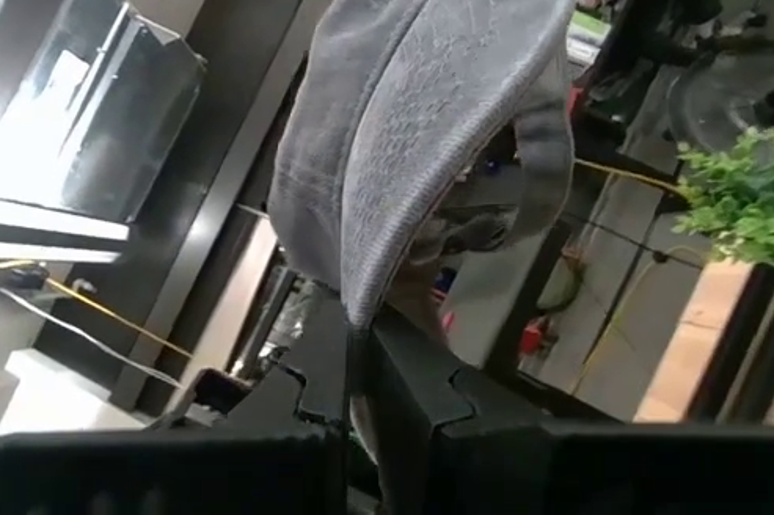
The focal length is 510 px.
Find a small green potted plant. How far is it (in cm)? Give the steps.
Location: (744, 182)
Opposite edges: (739, 260), (746, 133)
Size in pixels = √((746 - 739)² + (260 - 133)²) = 127 px
True size ≈ 11.8 cm
Depth = focal length · true size / size in pixels = 510 · 11.8 / 127 = 47.4 cm
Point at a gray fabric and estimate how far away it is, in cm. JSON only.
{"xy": [437, 66], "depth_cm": 10.1}
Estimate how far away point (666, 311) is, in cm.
216.3
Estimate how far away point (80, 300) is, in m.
3.349
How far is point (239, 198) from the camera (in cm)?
349.0
